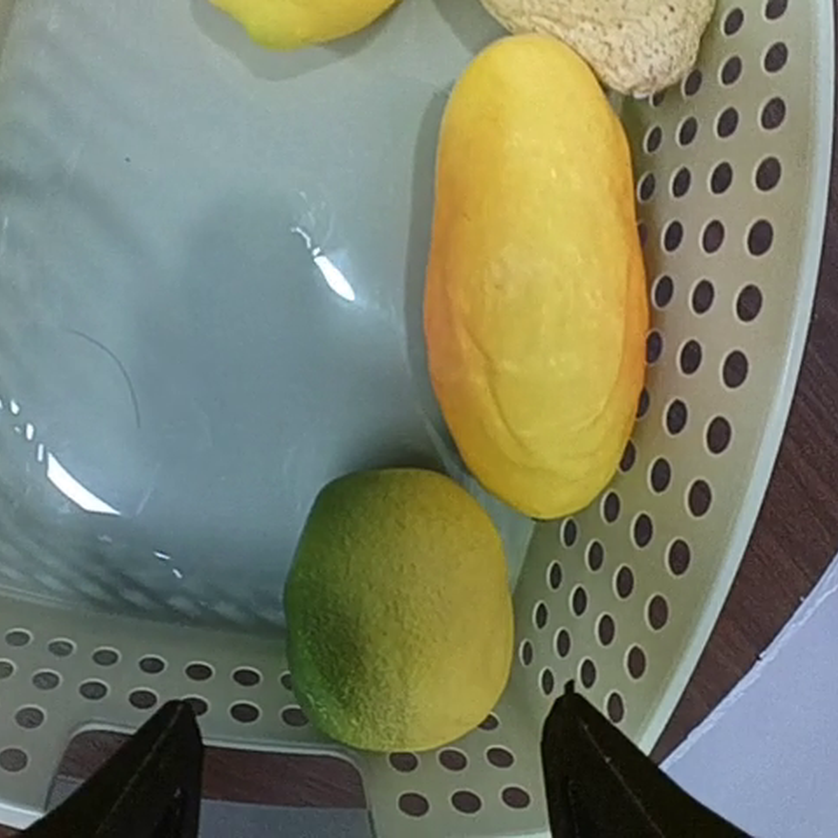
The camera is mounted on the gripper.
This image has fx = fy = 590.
To protect a centred gripper from the pale bumpy potato, on which side should a bumper pad go, left or right?
a) left
b) right
b) right
The arm must reach the pale bumpy potato, starting from the lemon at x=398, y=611; which direction across the image is that, left or right?
a) left
b) right
b) right
Cropping away the lower part of the picture bit by bit, which of the lemon or the pale bumpy potato is the last to remain?
a) the lemon
b) the pale bumpy potato
b) the pale bumpy potato
